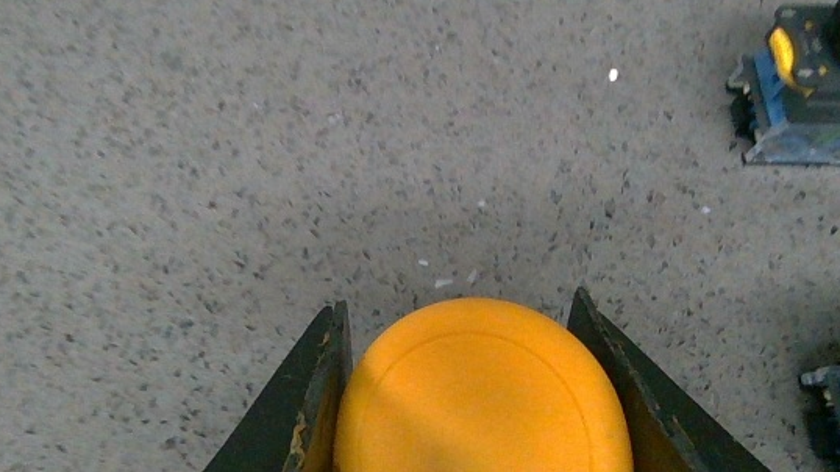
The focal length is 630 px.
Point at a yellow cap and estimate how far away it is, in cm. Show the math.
Position in the image: (483, 443)
Opposite edges: (338, 425), (625, 425)
Apparent size = 625 - 338 = 287 px
True size ≈ 3.5 cm
Depth = focal length * true size / apparent size = 630 * 3.5 / 287 = 7.7 cm
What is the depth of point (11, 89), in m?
0.204
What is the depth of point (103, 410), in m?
0.160
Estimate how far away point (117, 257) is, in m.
0.178
